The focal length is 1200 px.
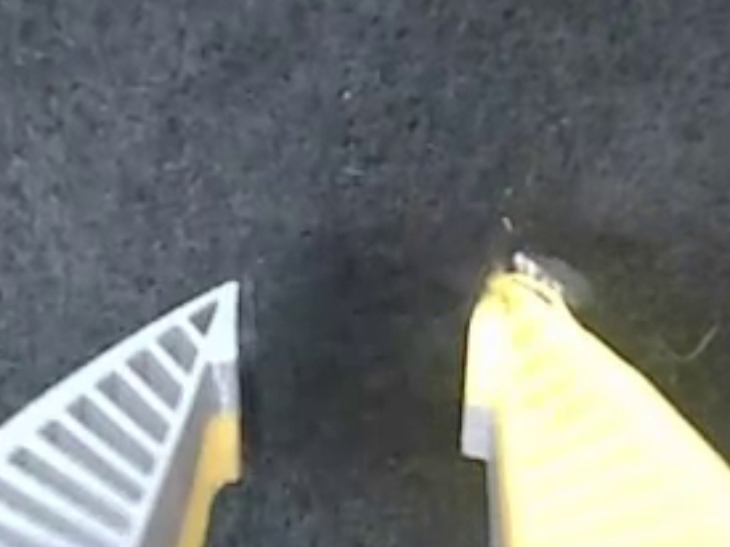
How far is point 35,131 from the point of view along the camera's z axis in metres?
0.13

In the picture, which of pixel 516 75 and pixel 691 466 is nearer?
pixel 691 466

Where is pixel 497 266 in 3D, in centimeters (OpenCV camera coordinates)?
(1.4, -0.1, 13.0)

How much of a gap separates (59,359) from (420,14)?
5.5 cm

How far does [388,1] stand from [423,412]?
0.04m

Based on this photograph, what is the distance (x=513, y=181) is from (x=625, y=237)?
13 millimetres

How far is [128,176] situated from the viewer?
130 mm

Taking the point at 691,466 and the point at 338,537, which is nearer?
the point at 691,466

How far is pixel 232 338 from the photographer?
0.12 metres

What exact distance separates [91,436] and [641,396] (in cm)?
4.8

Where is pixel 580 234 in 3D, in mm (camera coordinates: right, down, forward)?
(23, -4, 129)

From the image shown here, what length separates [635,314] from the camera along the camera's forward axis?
5.15 inches

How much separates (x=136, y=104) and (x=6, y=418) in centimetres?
3.8

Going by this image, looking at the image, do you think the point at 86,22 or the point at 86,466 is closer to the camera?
the point at 86,466

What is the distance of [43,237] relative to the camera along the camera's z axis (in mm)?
132

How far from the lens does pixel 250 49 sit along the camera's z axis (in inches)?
4.98

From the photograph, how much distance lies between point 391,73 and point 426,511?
0.05 m

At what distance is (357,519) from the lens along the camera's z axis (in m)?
0.14

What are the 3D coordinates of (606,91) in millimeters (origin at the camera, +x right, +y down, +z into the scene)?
(25, -19, 126)

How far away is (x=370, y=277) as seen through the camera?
13.1 centimetres

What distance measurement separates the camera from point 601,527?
0.315 feet
